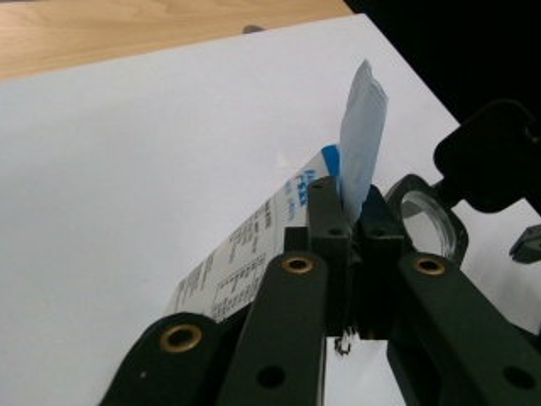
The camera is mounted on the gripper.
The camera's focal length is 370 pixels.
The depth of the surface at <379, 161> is 409 mm.
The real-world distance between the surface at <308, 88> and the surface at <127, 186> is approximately 237 mm.
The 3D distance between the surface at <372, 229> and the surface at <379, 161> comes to 344 mm.
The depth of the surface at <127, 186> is 259 mm.
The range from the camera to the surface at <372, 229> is 84 mm.
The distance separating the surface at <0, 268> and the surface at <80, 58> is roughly 187 mm.
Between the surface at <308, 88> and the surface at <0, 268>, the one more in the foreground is the surface at <0, 268>.
